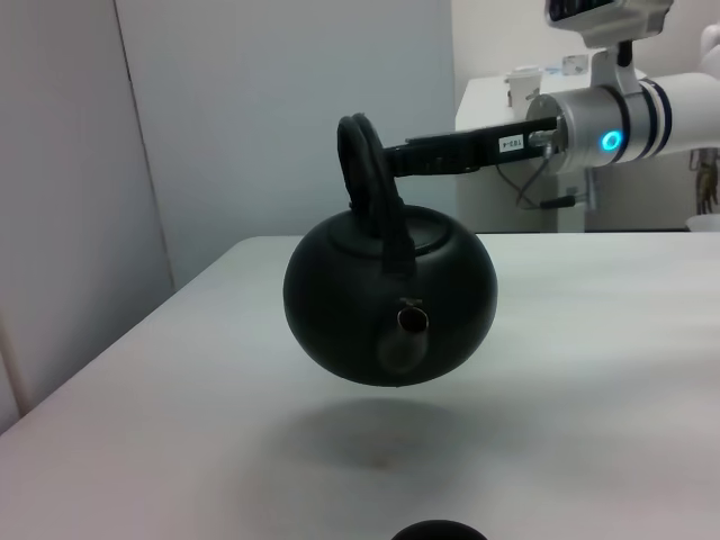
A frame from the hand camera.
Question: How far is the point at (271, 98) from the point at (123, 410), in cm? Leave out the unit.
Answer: 44.0

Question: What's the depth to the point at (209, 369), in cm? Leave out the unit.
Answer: 56.0

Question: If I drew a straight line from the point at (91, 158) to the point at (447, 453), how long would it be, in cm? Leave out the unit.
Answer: 48.5

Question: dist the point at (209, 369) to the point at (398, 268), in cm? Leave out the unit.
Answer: 25.8

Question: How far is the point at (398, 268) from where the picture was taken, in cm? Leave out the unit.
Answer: 36.1

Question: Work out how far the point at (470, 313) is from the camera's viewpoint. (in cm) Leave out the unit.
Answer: 37.3

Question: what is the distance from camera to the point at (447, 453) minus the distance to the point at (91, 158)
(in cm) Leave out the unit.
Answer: -27.8

